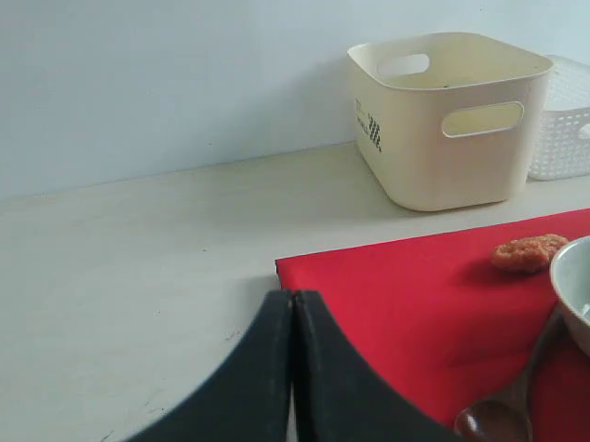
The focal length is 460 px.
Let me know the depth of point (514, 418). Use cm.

28.4cm

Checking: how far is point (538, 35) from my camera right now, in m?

0.681m

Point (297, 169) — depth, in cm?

65.5cm

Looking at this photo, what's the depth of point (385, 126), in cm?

49.6cm

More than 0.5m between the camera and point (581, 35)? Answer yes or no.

yes

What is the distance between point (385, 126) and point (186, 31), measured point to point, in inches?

11.8in

